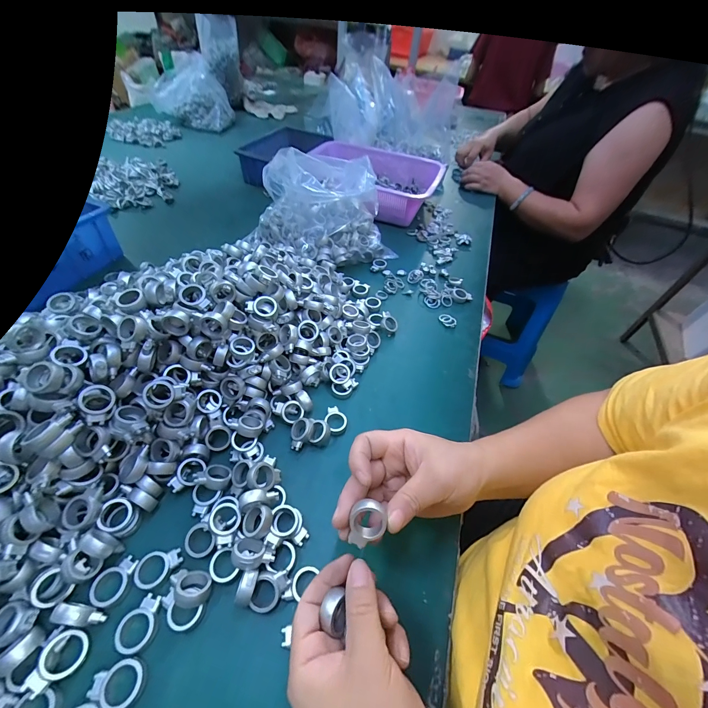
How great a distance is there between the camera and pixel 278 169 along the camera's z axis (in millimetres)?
454

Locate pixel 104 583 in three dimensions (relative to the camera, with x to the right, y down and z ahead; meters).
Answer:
(-0.198, 0.182, 0.249)

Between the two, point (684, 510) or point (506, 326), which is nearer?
point (684, 510)

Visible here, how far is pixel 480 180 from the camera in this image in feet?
2.397

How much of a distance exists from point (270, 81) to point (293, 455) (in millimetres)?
1842

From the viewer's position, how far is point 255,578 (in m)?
0.248

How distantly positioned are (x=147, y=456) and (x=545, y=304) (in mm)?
1174

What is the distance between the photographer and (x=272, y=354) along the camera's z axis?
35.6 centimetres

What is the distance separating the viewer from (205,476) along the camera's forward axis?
29.2 centimetres

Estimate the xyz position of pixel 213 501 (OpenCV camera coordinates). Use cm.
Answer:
(-13.1, 13.8, 29.3)

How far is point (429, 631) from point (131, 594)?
24.0cm

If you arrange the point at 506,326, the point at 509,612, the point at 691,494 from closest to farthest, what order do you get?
1. the point at 691,494
2. the point at 509,612
3. the point at 506,326

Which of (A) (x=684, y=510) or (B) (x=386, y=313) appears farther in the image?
(B) (x=386, y=313)

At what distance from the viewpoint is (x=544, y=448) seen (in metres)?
0.280

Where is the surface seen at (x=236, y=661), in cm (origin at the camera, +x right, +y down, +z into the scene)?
(-8.6, 22.4, 22.8)

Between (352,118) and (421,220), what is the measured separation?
34.5 centimetres

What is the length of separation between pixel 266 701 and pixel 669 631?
0.807 feet

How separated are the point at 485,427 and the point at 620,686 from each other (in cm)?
118.8

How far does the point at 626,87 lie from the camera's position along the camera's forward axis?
0.534 meters

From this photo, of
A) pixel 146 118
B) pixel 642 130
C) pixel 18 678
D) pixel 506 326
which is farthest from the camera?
pixel 506 326

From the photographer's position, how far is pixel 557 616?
170mm

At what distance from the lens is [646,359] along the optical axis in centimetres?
141.0

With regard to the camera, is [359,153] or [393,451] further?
[359,153]
